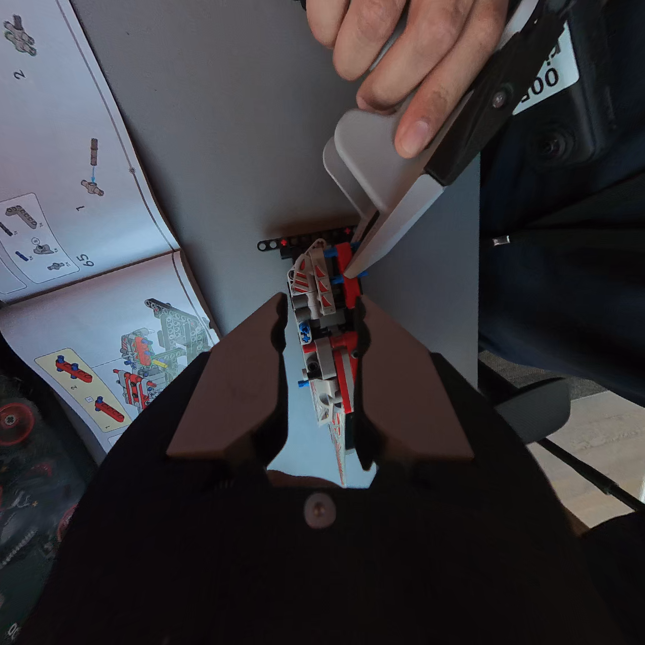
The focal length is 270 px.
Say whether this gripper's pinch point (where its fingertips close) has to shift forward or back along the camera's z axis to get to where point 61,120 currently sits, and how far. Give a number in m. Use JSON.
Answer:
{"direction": "forward", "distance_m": 0.020}

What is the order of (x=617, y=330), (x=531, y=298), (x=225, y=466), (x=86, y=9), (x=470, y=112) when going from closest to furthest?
(x=225, y=466), (x=470, y=112), (x=86, y=9), (x=617, y=330), (x=531, y=298)

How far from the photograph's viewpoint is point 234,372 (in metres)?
0.085

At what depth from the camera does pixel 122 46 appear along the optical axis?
0.169m

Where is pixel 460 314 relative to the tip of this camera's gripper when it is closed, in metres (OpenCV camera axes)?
(0.132, 0.007, 0.106)

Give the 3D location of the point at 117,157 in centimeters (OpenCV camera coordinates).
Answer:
(-13.6, -11.0, 18.0)

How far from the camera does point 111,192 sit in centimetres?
18.2

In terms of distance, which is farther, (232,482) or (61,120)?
(61,120)

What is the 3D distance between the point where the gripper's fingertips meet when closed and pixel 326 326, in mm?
23

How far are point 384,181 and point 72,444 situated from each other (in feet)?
0.975

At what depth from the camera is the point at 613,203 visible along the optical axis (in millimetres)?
203

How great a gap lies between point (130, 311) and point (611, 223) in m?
0.373

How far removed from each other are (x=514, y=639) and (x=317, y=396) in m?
0.136

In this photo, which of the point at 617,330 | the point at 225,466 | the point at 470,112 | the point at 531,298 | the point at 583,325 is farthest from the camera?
the point at 531,298

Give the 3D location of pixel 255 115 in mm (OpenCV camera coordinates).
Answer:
(-47, -146, 190)

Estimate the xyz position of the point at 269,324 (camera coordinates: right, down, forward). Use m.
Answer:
(-0.021, 0.001, 0.108)

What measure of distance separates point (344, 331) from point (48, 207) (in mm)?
211

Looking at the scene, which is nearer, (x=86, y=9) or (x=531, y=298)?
(x=86, y=9)

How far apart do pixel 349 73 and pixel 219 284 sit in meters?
0.157

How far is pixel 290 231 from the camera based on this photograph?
0.214 metres

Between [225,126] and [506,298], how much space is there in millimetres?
317

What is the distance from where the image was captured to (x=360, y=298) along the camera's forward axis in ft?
0.410

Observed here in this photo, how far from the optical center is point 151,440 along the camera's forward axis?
0.216ft

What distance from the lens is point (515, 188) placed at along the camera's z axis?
0.850 ft

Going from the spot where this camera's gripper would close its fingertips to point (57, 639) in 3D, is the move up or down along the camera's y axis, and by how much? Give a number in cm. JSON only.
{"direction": "down", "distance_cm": 5.8}

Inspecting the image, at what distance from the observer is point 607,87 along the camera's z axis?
142 millimetres

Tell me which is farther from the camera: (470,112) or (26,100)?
(26,100)
